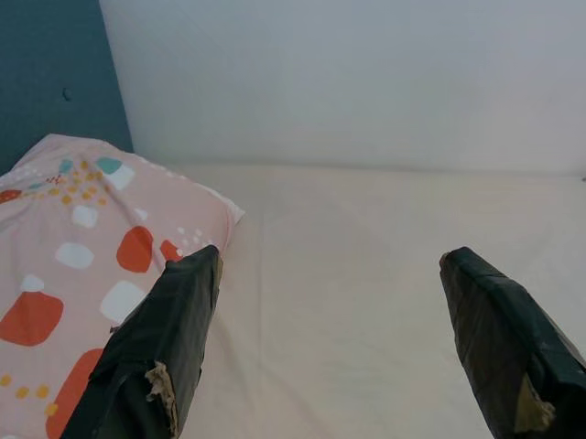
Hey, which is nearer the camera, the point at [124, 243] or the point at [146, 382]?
The point at [146, 382] is closest.
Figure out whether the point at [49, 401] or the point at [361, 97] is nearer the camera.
The point at [49, 401], by the look of it.
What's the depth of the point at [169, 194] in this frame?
It's about 61.9 cm away.
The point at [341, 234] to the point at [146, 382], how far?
About 69.3 cm, straight-line.
